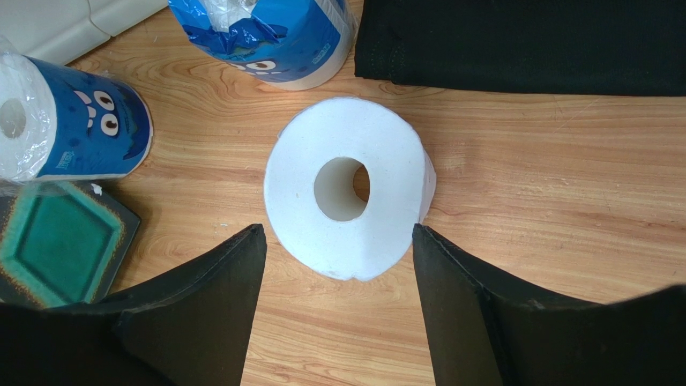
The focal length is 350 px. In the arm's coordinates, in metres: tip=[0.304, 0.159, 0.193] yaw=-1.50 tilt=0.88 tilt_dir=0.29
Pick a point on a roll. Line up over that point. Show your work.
Roll: at (346, 235)
Going straight down, the gripper lands at: (365, 216)
Gap right in the picture ≈ -0.012 m
Gap up in the picture ≈ -0.012 m
Picture right, in the arm's axes = (cos(yaw), sin(yaw)) = (cos(-1.50), sin(-1.50)) = (0.071, -0.997)
Picture up, in the arm's axes = (-sin(yaw), cos(yaw)) = (0.997, 0.071)
Move = gap right × picture right + gap up × picture up = -0.012 × (0.071, -0.997) + (-0.012) × (0.997, 0.071) = (-0.013, 0.011) m
Target = tip + move = (0.304, 0.159) + (-0.013, 0.011) = (0.291, 0.170) m
Length of the move = √((-0.013)² + 0.011²) = 0.017 m
Already lined up (within 0.02 m)? 0.017 < 0.02, so yes
